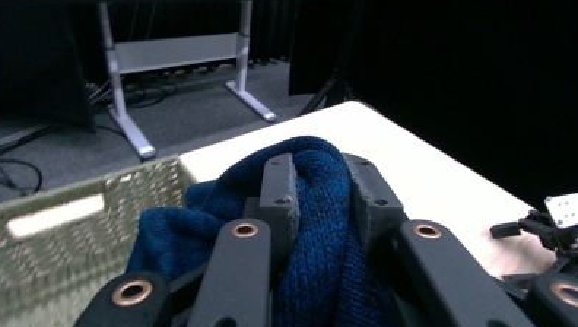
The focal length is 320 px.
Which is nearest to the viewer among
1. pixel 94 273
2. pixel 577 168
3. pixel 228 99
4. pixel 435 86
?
pixel 94 273

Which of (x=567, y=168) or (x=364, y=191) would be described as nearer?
(x=364, y=191)

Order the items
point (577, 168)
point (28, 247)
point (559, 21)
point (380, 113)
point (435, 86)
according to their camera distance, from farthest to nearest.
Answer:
point (380, 113) > point (435, 86) > point (577, 168) > point (559, 21) > point (28, 247)

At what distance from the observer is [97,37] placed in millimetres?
1696

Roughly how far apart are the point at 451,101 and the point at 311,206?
61.93 inches

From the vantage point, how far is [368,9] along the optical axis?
61.62 inches

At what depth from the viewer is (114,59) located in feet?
4.915

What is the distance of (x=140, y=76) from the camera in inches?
79.58

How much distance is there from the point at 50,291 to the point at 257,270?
15.39 inches

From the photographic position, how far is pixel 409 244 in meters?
0.069

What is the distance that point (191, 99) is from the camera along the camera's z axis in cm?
196.5

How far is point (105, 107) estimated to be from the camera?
70.04 inches

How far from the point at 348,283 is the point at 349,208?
22 millimetres

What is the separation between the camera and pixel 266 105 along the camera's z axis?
6.806ft

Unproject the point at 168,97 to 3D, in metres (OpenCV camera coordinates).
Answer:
(-0.745, -0.411, 1.953)

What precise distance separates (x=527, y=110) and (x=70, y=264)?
4.899 feet

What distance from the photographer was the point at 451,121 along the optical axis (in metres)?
1.481

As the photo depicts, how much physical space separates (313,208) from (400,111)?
5.660ft

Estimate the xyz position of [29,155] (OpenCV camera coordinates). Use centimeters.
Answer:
(-117.1, -3.6, 142.0)

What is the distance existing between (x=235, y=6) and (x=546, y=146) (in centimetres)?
185.0

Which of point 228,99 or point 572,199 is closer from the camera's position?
point 572,199

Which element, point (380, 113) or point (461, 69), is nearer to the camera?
point (461, 69)

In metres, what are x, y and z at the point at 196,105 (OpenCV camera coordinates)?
(-0.564, -0.351, 1.925)
